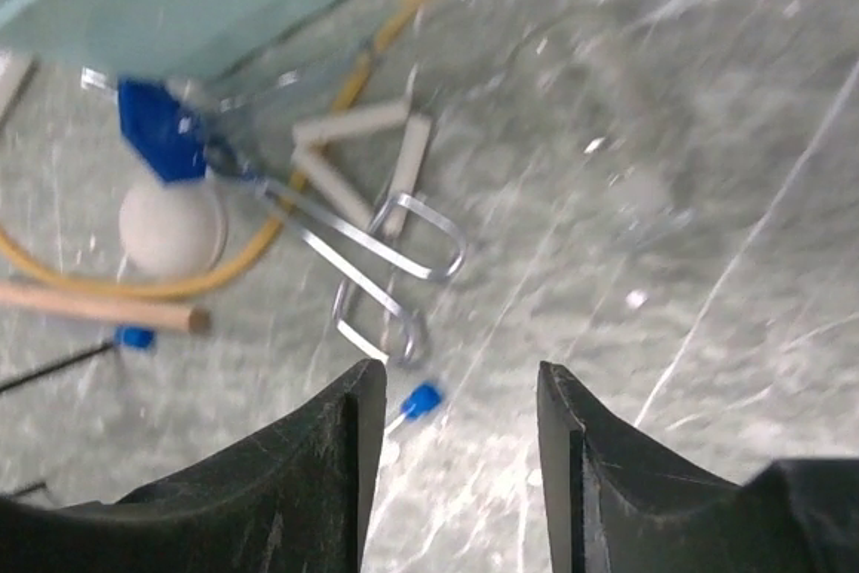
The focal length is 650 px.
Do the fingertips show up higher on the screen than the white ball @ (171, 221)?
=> no
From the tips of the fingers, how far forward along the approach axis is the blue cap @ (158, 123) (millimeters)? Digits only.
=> 170
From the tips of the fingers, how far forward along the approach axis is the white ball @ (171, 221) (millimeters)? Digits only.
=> 167
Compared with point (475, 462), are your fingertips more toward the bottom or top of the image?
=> top
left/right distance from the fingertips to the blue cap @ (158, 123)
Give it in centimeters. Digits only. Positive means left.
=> 14.7
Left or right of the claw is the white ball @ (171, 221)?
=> left
